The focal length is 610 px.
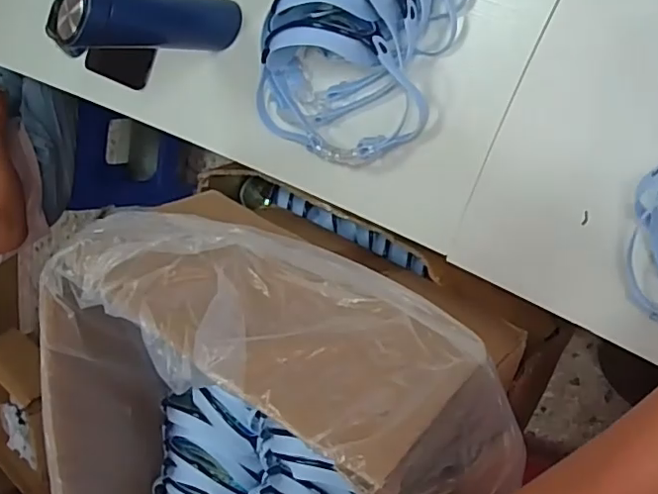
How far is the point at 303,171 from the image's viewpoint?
681 mm

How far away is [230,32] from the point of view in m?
0.709

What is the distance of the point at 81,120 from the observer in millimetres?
1527

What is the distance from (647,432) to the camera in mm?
278

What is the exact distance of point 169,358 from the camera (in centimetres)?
41.6

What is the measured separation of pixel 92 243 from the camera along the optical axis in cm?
47.3

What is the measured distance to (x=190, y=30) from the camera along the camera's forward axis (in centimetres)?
71.5

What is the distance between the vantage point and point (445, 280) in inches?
24.77

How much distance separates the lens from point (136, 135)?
2.000 m
